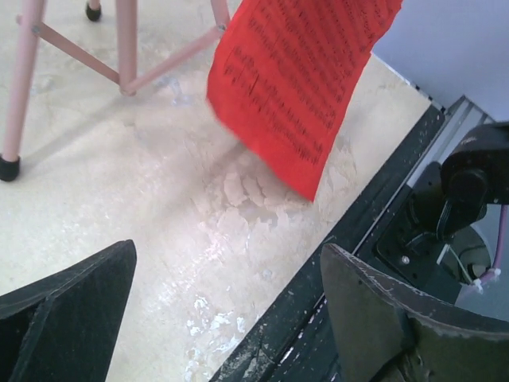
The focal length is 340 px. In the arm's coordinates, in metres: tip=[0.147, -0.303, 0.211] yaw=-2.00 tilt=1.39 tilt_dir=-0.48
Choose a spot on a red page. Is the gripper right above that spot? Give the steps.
Red page: at (293, 53)
Spot straight below the gripper: (181, 328)
Error right in the picture ≈ 0.075 m
Error up in the picture ≈ 0.240 m
Picture right, in the arm's axes = (cos(yaw), sin(yaw)) = (cos(-2.00), sin(-2.00)) = (-0.416, -0.909)
Picture up, in the arm's axes = (-sin(yaw), cos(yaw)) = (0.909, -0.416)
Move = error right × picture right + error up × picture up = 0.075 × (-0.416, -0.909) + 0.240 × (0.909, -0.416) = (0.187, -0.168) m
Goal = tip + move = (0.147, -0.303) + (0.187, -0.168) = (0.334, -0.471) m
Length of the move = √(0.187² + (-0.168)²) = 0.251 m
Lined up (within 0.02 m)? 0.251 ≥ 0.02, so no
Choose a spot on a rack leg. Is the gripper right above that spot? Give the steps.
Rack leg: at (5, 165)
Spot straight below the gripper: (181, 328)
Error right in the picture ≈ -0.179 m
Error up in the picture ≈ 0.129 m
Picture right, in the arm's axes = (cos(yaw), sin(yaw)) = (cos(-2.00), sin(-2.00)) = (-0.416, -0.909)
Picture up, in the arm's axes = (-sin(yaw), cos(yaw)) = (0.909, -0.416)
Move = error right × picture right + error up × picture up = -0.179 × (-0.416, -0.909) + 0.129 × (0.909, -0.416) = (0.192, 0.109) m
Goal = tip + move = (0.147, -0.303) + (0.192, 0.109) = (0.339, -0.194) m
Length of the move = √(0.192² + 0.109²) = 0.221 m
Lined up (within 0.02 m)? 0.221 ≥ 0.02, so no
